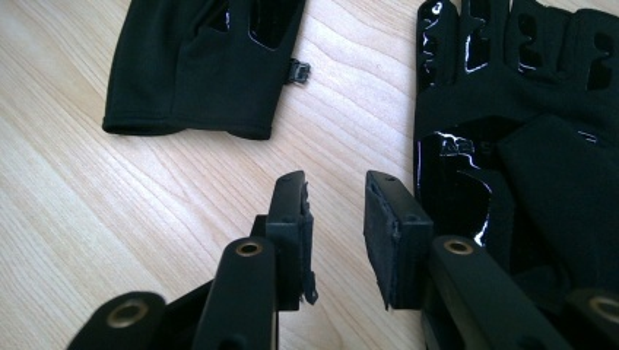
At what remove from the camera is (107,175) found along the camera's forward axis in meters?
0.168

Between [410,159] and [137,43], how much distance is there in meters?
0.158

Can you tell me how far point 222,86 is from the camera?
0.533 feet

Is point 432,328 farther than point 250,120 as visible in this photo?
No

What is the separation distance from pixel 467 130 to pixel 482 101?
0.016 metres

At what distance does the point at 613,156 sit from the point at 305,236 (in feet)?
0.482

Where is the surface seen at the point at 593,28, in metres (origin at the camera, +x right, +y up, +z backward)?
(0.136, 0.071, -0.151)

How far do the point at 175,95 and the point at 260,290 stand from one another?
13.5 cm

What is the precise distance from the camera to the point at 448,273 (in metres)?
0.062

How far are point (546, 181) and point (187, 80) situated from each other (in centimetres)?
17.6

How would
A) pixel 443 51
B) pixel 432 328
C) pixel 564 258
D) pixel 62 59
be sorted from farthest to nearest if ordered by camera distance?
pixel 62 59 → pixel 443 51 → pixel 564 258 → pixel 432 328

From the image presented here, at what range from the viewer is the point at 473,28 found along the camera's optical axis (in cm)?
15.1

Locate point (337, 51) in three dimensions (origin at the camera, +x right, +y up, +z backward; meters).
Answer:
(0.016, 0.068, -0.172)

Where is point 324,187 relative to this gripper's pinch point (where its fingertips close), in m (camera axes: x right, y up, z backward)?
(-0.001, 0.003, -0.045)

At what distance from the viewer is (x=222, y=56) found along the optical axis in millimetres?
165

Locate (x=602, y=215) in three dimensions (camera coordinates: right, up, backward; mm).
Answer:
(122, -16, -131)

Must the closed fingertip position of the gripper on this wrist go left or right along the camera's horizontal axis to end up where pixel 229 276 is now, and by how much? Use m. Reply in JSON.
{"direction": "left", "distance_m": 0.025}

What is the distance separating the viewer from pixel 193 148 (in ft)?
0.550

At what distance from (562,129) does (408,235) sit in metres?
0.118

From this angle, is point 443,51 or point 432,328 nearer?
point 432,328

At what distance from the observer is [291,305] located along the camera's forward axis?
0.080 m

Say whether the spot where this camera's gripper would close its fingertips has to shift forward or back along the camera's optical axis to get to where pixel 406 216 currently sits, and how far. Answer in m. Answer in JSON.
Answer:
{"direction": "back", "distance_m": 0.037}

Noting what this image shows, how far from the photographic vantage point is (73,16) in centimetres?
19.2

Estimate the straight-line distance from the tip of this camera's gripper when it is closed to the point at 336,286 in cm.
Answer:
5.7

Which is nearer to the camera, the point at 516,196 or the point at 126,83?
the point at 516,196

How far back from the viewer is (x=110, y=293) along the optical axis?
6.11 inches

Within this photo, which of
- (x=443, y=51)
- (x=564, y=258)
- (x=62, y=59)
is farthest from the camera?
(x=62, y=59)
